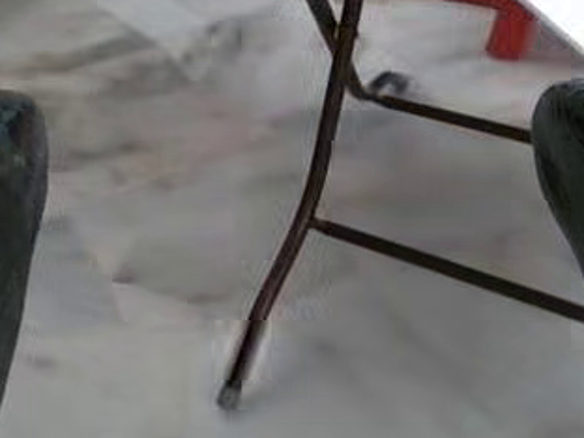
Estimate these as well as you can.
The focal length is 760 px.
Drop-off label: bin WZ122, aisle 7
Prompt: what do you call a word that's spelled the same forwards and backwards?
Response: It's called a palindrome.

Prompt: what depth is point (369, 362) at
Give it in cm. Digits only.
Response: 93.9

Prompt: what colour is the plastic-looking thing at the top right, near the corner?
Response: It's red.

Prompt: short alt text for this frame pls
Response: Bent metal furniture leg between gripper fingers

Prompt: Guess how far point (397, 365) is from the lens. Give it in cm. Digits only.
Response: 93.4

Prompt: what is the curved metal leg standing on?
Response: It's standing on a pale, marble-look floor.

Prompt: Find the distance between the table leg @ (306, 219) and the camera. Give it in cm. Digits only.
Response: 89.2

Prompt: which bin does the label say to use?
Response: Bin WZ122

